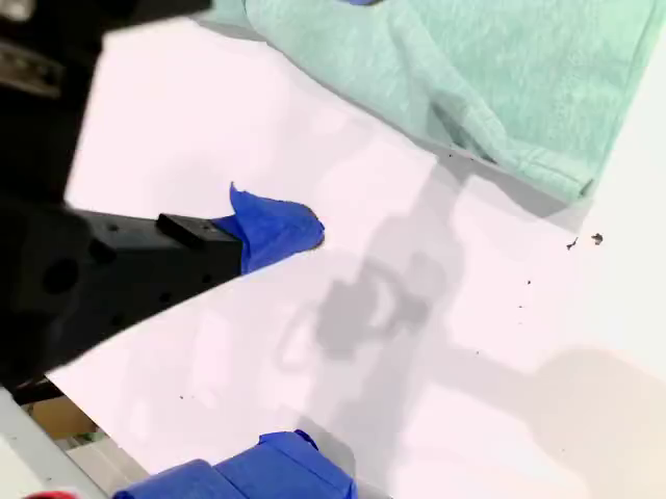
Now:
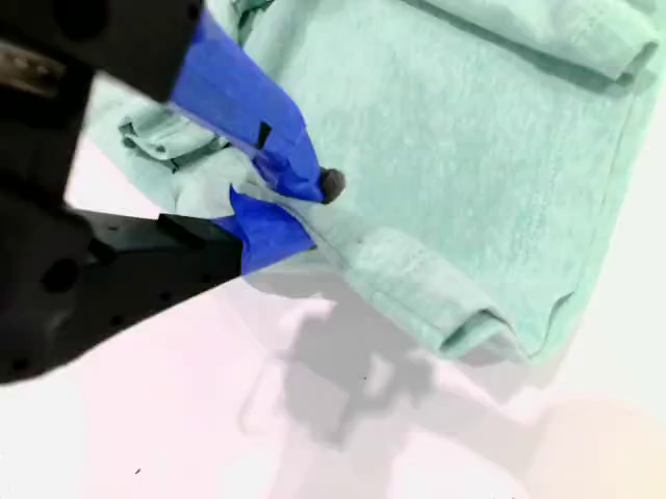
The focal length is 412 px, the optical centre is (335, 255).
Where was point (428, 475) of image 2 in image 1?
[502, 281]
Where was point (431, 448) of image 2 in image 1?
[508, 256]
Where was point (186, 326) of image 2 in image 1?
[259, 166]
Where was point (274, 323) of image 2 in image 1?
[352, 154]
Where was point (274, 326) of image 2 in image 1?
[352, 157]
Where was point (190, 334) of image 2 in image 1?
[263, 173]
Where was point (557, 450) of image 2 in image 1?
[638, 247]
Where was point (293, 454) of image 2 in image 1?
[366, 276]
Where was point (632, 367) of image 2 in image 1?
out of view
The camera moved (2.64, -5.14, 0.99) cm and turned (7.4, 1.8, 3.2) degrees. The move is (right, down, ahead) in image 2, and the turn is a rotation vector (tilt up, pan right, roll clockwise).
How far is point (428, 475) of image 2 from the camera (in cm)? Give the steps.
Match in image 1: (502, 281)
Lens distortion: small
With the camera's turn undone = (502, 281) rotated by (-7.4, -1.8, -3.2) degrees = (492, 325)
Parallax in y = 325 - 475 = -150 px
Pixels from centre = 325 - 255 = 70 px
Depth = (focal length * move down - pixels from centre * move ahead) / parallax = (412 * (-5.14) - 70 * 0.99) / (-150) = (-2117.68 - 69.3) / (-150) = -2186.98 / (-150) = 14.6 cm
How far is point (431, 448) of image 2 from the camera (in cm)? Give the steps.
Match in image 1: (508, 256)
Lens distortion: small
With the camera's turn undone = (508, 256) rotated by (-7.4, -1.8, -3.2) degrees = (495, 300)
Parallax in y = 300 - 448 = -148 px
Pixels from centre = 300 - 255 = 45 px
Depth = (focal length * move down - pixels from centre * move ahead) / parallax = (412 * (-5.14) - 45 * 0.99) / (-148) = (-2117.68 - 44.55) / (-148) = -2162.23 / (-148) = 14.6 cm
